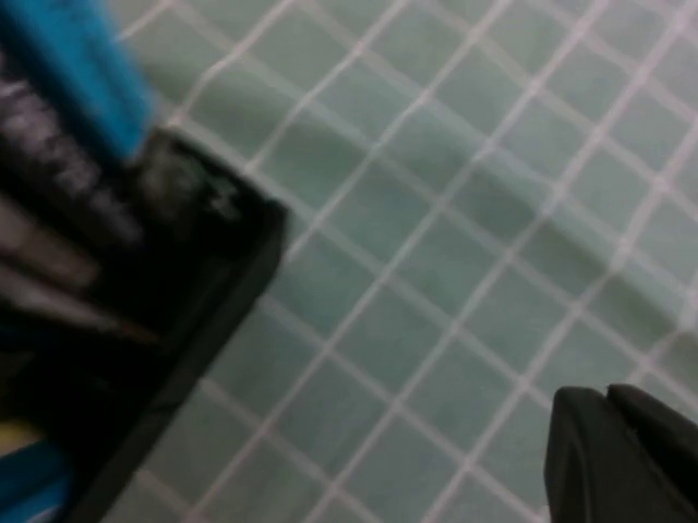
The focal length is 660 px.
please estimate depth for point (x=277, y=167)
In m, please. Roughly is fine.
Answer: That's 0.34 m.
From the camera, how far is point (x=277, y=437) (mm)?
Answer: The depth is 297 mm.
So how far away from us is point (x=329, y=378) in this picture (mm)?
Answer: I'd estimate 307 mm.
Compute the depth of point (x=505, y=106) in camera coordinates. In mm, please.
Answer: Roughly 373 mm.
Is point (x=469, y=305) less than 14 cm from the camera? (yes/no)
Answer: No.
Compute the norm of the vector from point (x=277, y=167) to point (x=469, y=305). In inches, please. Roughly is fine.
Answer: About 5 in, straight-line.
